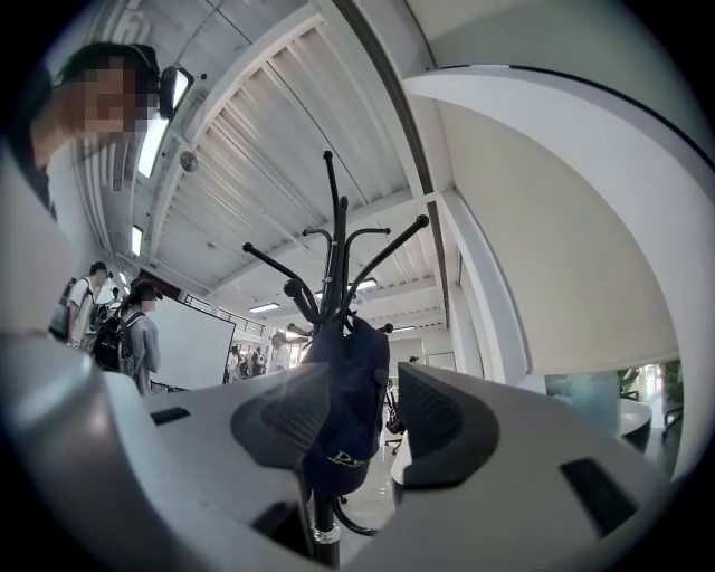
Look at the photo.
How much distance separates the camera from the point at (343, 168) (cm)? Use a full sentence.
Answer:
The estimated depth of the point at (343, 168) from the camera is 145 cm.
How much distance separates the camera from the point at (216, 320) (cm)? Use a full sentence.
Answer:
The estimated depth of the point at (216, 320) from the camera is 169 cm.
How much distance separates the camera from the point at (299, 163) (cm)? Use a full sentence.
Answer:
The estimated depth of the point at (299, 163) from the camera is 138 cm.
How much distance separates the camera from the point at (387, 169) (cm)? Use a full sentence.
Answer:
The estimated depth of the point at (387, 169) from the camera is 145 cm.
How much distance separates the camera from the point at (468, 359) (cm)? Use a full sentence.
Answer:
The estimated depth of the point at (468, 359) from the camera is 205 cm.
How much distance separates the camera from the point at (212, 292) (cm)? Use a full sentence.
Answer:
The estimated depth of the point at (212, 292) from the camera is 352 cm.
